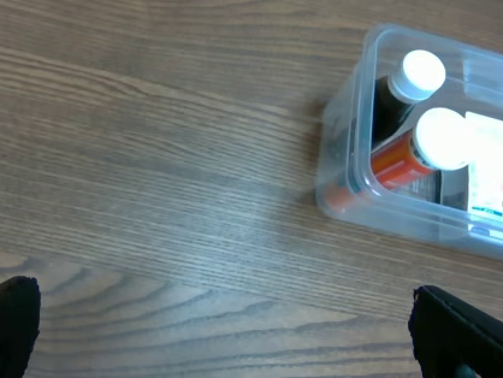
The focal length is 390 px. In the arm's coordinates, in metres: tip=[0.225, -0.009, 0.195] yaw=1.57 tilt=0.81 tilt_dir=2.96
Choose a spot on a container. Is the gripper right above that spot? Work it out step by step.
Container: pixel (499, 87)
Going straight down, the gripper lands at: (170, 299)
Gap right in the image ~ 0.248 m
Gap up in the image ~ 0.161 m
Image right, in the arm's axes = (cos(yaw), sin(yaw)) = (cos(1.57), sin(1.57)) = (0.001, 1.000)
Image up, in the arm's axes = (-sin(yaw), cos(yaw)) = (-1.000, 0.001)
Move = gap right * image right + gap up * image up = 0.248 * (0.001, 1.000) + 0.161 * (-1.000, 0.001) = (-0.161, 0.248) m
Goal = tip + move = (0.225, -0.009) + (-0.161, 0.248) = (0.064, 0.239) m
Length of the move = sqrt((-0.161)**2 + 0.248**2) = 0.296 m
Lined up (within 0.02 m)? 0.296 >= 0.02, so no
